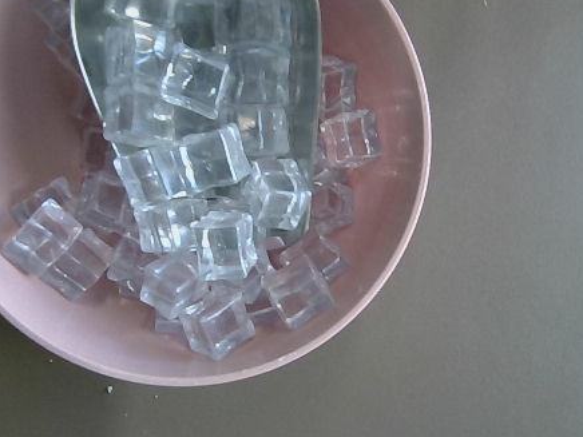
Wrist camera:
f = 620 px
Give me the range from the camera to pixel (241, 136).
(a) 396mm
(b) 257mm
b
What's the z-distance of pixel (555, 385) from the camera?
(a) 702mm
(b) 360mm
b
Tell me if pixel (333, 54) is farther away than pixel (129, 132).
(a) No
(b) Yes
b
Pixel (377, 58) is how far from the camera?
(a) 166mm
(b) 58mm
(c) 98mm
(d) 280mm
d
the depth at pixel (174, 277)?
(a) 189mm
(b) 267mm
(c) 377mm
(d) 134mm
b
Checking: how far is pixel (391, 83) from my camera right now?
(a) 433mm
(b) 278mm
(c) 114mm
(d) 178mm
b
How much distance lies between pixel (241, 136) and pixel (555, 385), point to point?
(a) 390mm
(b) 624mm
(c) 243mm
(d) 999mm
c
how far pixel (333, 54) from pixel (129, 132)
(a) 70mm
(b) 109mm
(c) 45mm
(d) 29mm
b
